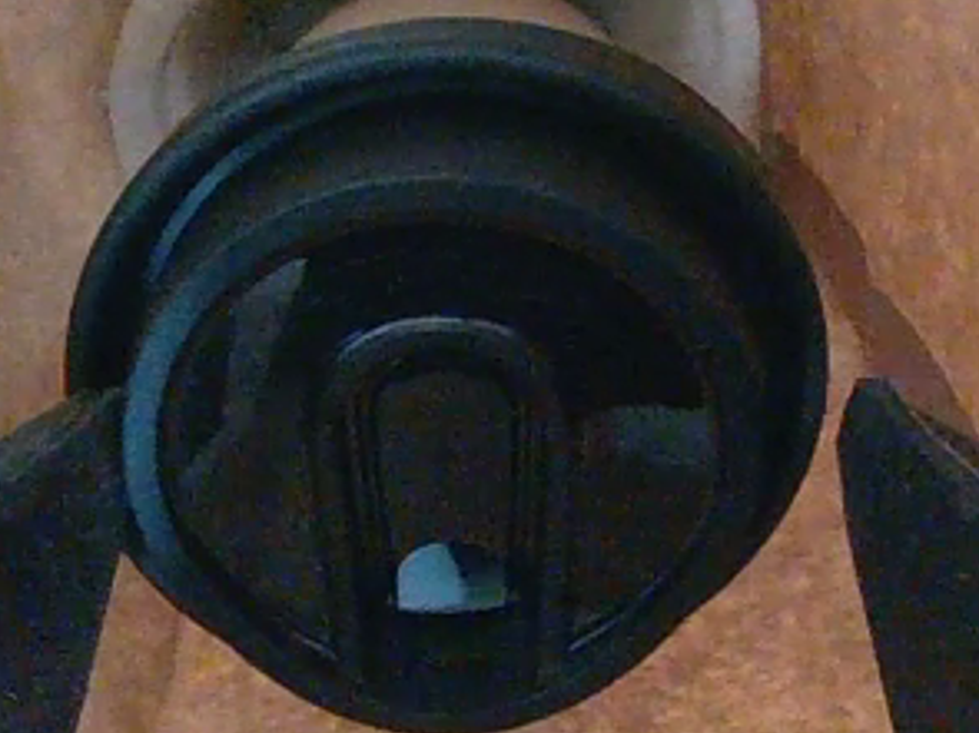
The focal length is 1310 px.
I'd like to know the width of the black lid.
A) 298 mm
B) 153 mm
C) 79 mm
C
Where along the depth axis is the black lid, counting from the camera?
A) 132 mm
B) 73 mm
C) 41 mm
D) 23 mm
A
